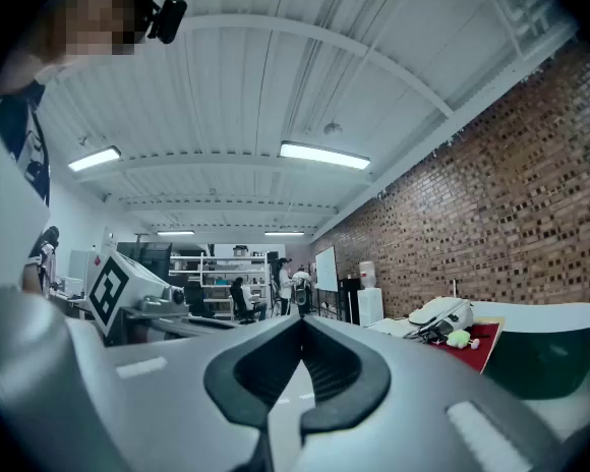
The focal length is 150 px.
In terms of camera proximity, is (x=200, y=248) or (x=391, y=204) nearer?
(x=391, y=204)

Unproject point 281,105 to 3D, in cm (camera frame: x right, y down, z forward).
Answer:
(-16.5, -142.1, 139.0)

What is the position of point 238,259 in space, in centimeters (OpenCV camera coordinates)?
(-168.8, 70.5, 442.1)

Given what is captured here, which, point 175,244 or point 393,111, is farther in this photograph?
point 175,244

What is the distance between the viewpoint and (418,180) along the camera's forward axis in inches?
64.05

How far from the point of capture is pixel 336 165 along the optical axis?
2394 millimetres

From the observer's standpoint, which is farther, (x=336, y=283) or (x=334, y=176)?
(x=336, y=283)

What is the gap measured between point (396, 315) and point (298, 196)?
2942 millimetres

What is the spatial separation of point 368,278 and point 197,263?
4829 millimetres

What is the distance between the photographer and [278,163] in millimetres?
2143

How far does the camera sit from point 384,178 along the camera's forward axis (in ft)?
7.403

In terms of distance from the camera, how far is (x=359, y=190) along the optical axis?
2.927 metres

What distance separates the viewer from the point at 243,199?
3303mm

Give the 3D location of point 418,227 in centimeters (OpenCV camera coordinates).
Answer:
(160.3, -12.5, 165.7)

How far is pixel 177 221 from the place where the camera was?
12.951 feet

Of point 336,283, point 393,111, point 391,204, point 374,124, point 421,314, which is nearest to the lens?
point 421,314

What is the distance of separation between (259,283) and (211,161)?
3.458 m

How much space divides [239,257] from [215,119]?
363.8 centimetres

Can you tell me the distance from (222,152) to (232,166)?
267mm

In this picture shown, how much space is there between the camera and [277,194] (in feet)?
10.540

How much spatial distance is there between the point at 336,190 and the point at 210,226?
3.823 m

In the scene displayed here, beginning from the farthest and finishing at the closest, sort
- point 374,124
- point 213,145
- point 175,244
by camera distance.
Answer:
1. point 175,244
2. point 213,145
3. point 374,124

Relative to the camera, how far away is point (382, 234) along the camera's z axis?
230.6 cm
